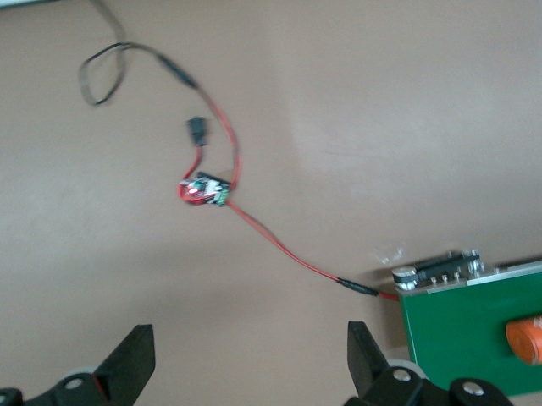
From where the fingers are now, what move reaches the orange cylinder seen at (523, 333)? Give all three directions. Tell me briefly.

That's 29.8 cm right, 10.2 cm down and 20.3 cm forward.

